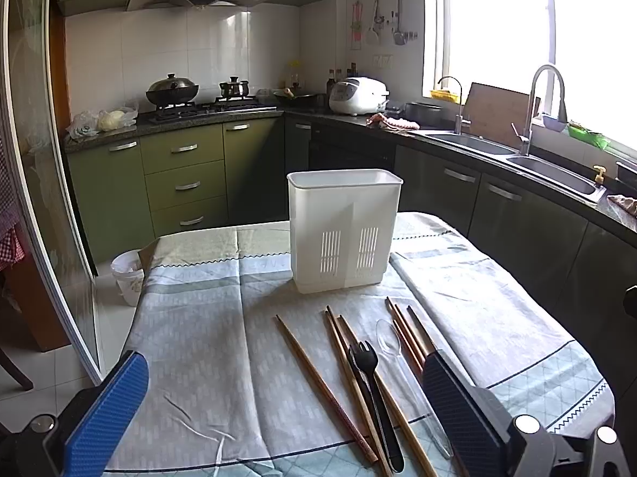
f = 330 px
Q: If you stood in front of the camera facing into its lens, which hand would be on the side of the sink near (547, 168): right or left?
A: left
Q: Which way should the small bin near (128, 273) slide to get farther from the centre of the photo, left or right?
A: left
